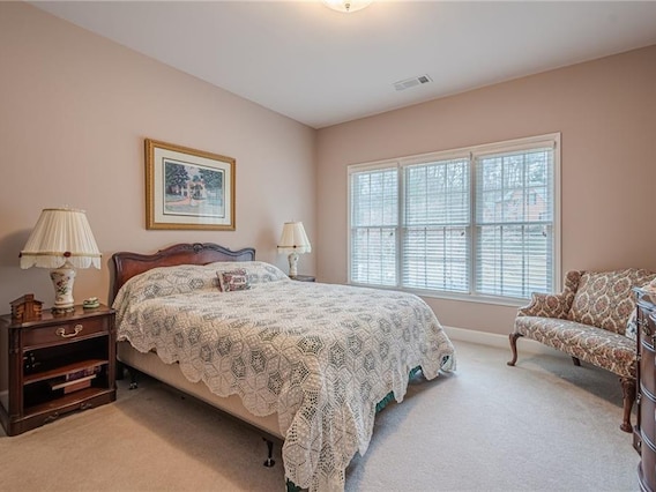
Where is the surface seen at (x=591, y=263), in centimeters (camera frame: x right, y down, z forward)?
(261, 18, 320)

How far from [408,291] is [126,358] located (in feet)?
10.5

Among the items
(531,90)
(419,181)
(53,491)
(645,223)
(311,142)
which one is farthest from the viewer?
(311,142)

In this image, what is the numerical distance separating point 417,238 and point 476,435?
2.67 m

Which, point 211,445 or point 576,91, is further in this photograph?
point 576,91

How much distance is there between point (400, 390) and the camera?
7.27 feet

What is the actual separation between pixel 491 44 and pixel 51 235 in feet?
12.5

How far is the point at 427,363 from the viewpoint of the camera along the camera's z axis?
269 centimetres

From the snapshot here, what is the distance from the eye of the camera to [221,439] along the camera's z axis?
6.90 feet

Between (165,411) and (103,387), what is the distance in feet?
1.90

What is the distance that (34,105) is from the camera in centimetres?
265

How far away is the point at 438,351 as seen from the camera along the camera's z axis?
278 cm

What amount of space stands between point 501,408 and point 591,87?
3.13 meters

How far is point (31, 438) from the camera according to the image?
7.09ft

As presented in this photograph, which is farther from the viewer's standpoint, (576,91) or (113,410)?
(576,91)

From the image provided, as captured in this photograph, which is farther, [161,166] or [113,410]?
[161,166]

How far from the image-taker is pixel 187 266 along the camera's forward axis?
334 centimetres

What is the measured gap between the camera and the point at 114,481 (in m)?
1.76

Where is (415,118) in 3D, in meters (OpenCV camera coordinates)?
(1.14, -1.66, 4.31)

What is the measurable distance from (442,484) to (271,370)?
3.37 feet

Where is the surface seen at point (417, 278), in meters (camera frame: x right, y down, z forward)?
(1.20, 0.44, 4.39)

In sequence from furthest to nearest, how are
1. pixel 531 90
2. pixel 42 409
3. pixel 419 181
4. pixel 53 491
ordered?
pixel 419 181
pixel 531 90
pixel 42 409
pixel 53 491

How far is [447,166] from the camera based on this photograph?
13.4ft
